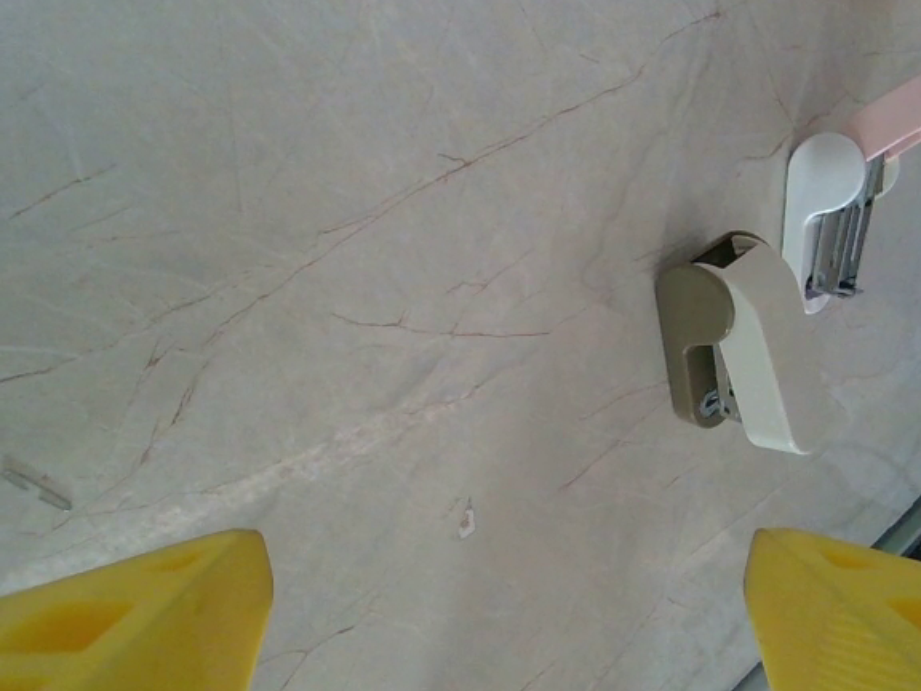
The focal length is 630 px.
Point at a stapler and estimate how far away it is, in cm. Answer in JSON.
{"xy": [737, 338], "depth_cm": 17.8}
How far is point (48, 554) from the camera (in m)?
0.110
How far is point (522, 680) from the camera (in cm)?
19.5
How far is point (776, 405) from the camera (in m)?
0.178
